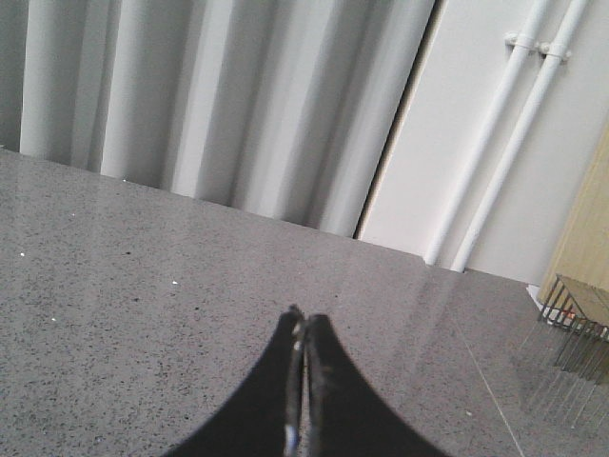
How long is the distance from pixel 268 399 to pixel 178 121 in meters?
0.716

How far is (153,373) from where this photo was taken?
387 millimetres

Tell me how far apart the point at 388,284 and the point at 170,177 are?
1.285 feet

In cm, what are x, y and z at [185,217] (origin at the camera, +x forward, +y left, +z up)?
(67.2, 17.7, 0.1)

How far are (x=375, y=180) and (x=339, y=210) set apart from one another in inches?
3.01

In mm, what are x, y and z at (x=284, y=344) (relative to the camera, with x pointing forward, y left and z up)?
(95, 5, -25)

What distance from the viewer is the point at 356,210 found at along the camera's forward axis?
0.761 meters

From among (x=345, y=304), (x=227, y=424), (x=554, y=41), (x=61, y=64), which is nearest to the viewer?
(x=227, y=424)

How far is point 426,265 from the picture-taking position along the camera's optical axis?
0.759m

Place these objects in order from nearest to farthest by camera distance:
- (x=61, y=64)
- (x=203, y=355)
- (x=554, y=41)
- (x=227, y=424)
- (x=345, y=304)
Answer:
(x=227, y=424) → (x=203, y=355) → (x=345, y=304) → (x=554, y=41) → (x=61, y=64)

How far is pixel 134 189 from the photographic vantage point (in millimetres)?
714

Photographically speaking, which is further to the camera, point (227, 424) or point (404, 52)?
point (404, 52)

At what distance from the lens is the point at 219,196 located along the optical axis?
2.566 feet

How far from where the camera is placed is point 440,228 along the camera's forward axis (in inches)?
29.52

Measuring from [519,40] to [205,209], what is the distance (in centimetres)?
50.9

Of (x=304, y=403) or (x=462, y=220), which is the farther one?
(x=462, y=220)

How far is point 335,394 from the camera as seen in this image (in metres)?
0.078

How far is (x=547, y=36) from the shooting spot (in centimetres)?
65.0

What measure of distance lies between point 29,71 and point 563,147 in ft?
2.626

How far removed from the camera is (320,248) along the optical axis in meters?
0.704

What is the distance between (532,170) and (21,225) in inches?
27.63

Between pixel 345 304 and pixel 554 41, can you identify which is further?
pixel 554 41

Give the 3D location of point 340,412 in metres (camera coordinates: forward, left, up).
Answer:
(0.072, -0.005, -0.030)
